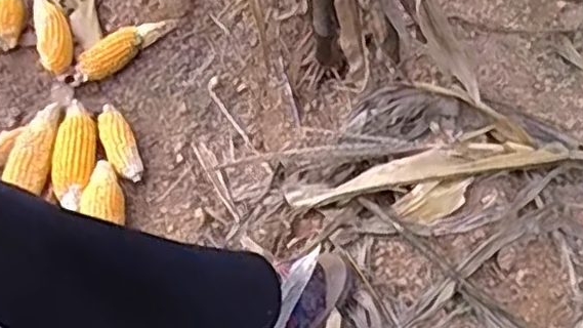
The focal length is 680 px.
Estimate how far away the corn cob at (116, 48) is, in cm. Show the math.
Edge pixels: (71, 85), (171, 19)
Physical size ≈ 16.6 cm
Apparent size = √((171 − 71)² + (85 − 19)²) = 120 px
Depth = focal length × physical size ÷ apparent size = 680 × 16.6 ÷ 120 = 94.1 cm
